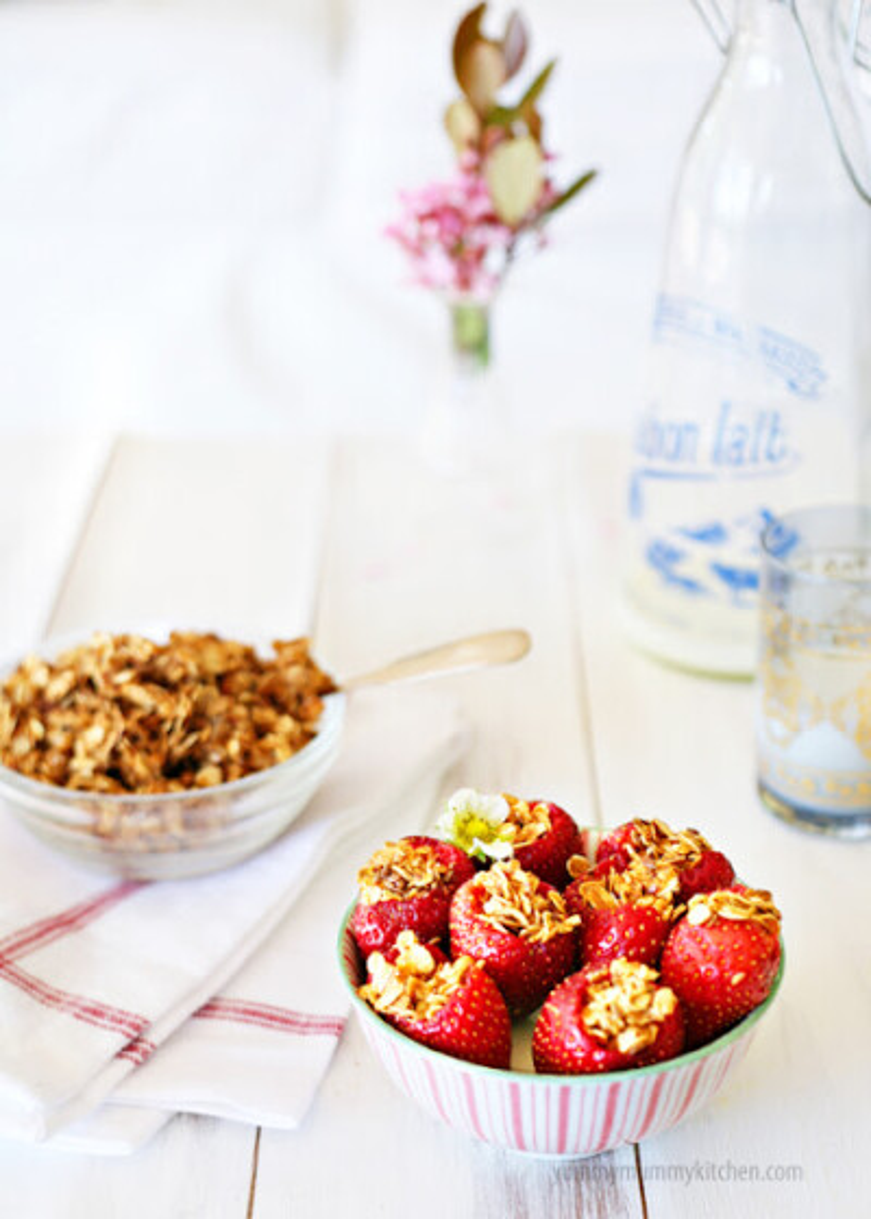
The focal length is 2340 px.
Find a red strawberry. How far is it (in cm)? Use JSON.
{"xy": [721, 958], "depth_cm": 64.2}
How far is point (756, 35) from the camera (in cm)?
85.5
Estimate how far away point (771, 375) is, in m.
0.893
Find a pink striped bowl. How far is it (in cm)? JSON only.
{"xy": [549, 1096], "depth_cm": 62.8}
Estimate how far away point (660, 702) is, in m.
0.903
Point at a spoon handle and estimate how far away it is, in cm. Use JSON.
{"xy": [449, 658], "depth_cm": 84.6}
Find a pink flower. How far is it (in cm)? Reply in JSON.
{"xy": [456, 236], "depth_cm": 102.0}
